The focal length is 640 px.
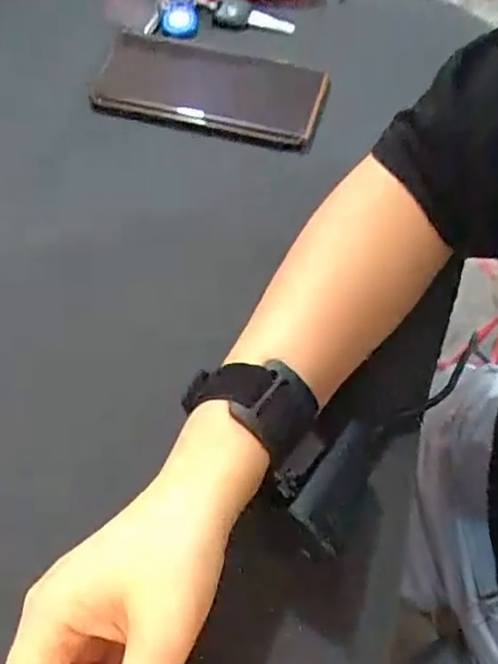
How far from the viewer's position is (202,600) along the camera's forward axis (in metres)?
0.230

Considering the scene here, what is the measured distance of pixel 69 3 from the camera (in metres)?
0.656

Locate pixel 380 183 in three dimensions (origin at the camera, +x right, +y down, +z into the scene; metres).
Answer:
(0.068, -0.076, 0.342)

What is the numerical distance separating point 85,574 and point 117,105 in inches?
13.45

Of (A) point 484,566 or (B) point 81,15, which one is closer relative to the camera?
(A) point 484,566

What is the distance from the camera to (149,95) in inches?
20.38

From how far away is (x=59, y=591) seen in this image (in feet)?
0.745

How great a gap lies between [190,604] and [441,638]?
1.079 feet

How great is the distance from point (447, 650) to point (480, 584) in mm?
70

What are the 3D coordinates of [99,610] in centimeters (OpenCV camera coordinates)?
(-5.5, 10.2, 22.6)

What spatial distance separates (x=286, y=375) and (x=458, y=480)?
262 mm

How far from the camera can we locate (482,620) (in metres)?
0.442

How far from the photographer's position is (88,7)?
2.162 feet

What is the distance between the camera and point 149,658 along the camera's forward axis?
0.215 m

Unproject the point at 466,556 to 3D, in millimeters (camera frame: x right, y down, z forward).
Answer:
(158, 165, 461)

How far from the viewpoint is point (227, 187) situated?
0.634 meters

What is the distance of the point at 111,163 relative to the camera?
587 mm

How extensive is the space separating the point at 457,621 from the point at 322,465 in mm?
256
